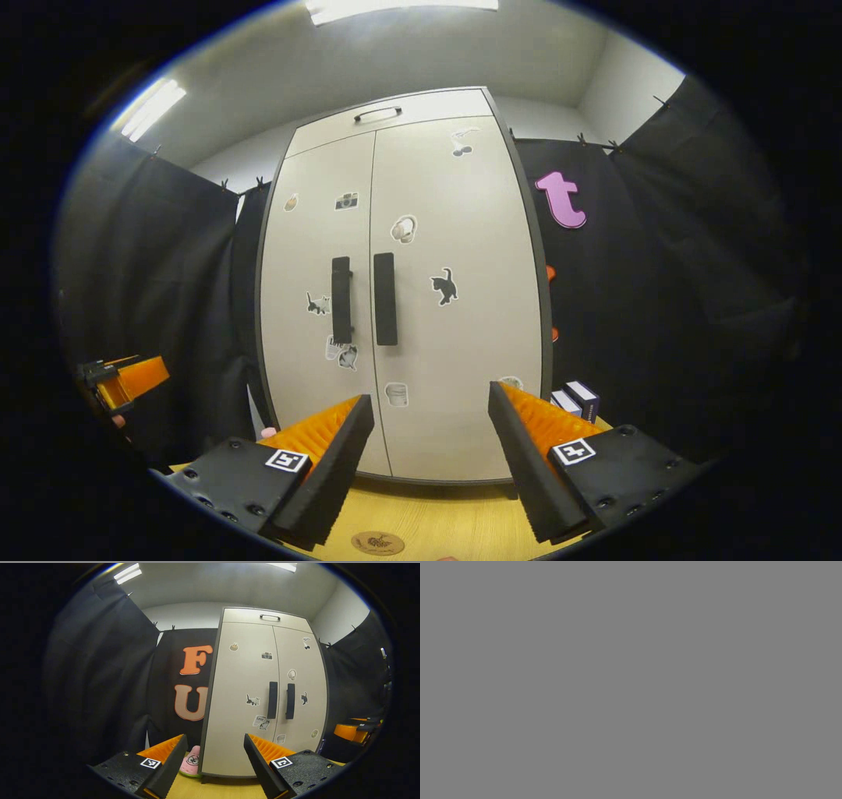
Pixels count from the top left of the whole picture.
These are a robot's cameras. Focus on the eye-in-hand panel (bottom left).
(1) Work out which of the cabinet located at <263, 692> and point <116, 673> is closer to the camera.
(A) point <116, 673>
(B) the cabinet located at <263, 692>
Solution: (B) the cabinet located at <263, 692>
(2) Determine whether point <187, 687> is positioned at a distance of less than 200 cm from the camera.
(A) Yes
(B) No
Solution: (A) Yes
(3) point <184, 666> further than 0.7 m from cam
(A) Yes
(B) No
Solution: (A) Yes
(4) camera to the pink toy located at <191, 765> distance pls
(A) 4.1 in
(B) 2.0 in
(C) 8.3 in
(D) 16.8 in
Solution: (D) 16.8 in
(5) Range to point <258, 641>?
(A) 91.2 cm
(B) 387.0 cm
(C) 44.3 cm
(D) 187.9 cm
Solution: (C) 44.3 cm
